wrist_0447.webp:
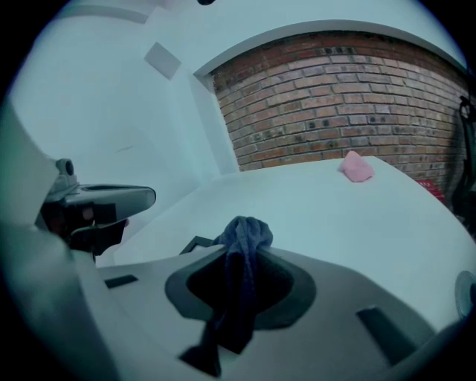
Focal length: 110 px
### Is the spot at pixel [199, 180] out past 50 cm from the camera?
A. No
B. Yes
B

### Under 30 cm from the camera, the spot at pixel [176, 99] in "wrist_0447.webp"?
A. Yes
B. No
B

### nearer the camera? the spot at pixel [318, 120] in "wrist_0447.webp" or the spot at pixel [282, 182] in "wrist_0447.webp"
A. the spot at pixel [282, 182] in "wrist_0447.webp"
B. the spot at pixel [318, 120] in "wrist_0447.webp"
A

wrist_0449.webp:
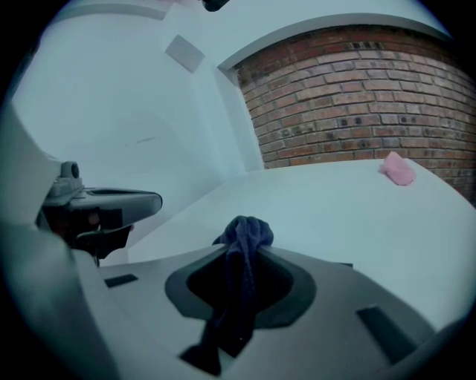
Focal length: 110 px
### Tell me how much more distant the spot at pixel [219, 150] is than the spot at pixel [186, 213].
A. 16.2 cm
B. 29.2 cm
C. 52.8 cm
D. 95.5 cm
B

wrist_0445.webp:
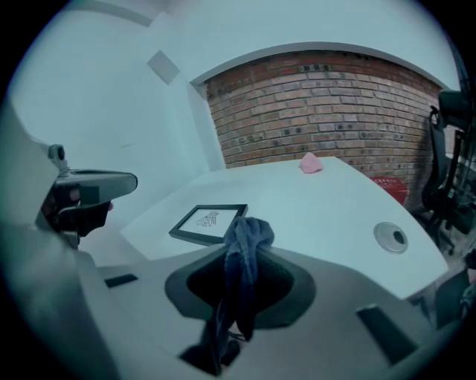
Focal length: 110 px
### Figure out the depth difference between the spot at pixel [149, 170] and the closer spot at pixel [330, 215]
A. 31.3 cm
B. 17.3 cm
A

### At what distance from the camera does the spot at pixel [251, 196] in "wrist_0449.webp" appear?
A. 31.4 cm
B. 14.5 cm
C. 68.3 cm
A

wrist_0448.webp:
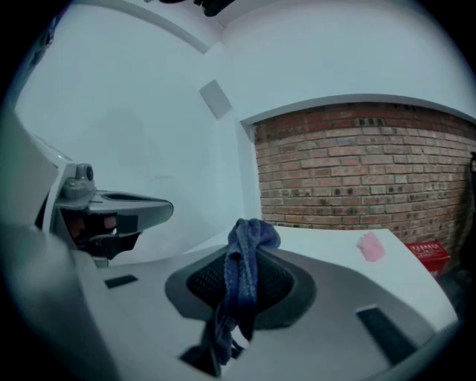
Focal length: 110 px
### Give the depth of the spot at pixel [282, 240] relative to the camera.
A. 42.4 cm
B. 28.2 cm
A

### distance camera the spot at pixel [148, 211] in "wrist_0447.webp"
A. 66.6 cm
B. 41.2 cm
B

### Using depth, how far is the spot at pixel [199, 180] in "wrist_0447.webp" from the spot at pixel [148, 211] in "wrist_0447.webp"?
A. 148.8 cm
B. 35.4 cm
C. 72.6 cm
B

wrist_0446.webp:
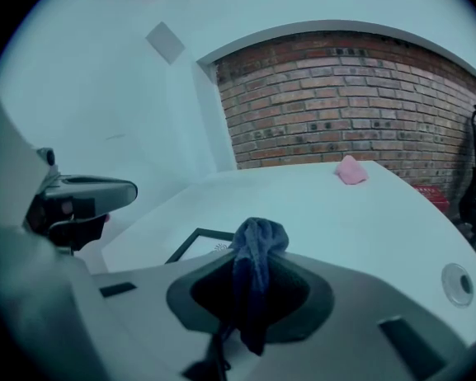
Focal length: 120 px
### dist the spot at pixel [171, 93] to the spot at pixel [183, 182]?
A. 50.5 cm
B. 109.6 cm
A

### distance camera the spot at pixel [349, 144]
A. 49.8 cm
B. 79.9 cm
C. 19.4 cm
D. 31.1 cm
A

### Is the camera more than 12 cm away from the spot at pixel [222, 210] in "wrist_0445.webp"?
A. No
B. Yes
B

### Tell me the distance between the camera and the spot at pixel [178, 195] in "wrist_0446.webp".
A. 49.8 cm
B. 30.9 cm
A

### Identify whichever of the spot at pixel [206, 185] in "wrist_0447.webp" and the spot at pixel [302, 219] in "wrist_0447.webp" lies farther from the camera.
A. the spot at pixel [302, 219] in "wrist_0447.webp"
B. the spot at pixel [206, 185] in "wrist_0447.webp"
B

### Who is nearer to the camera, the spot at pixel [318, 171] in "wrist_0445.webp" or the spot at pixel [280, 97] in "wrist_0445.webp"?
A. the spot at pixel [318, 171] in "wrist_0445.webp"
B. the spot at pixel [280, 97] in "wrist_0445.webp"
A

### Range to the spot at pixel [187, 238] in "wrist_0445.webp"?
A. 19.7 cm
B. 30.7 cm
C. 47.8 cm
A

